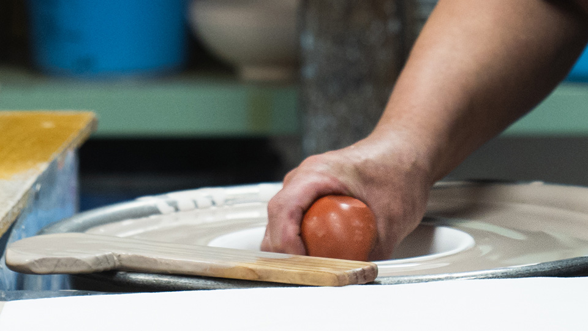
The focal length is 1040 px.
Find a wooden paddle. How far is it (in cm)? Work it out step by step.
Location: (177, 260)
Edge pixels: (6, 251), (376, 273)
Size in the image = √((376 − 6)² + (273 − 251)²) = 371 px
Real size ≈ 25.0 cm
Distance from the camera = focal length × real size / size in the image = 1040 × 25.0 / 371 = 70.1 cm
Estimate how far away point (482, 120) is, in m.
0.895
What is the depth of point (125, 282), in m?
0.698
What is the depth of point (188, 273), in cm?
69.5
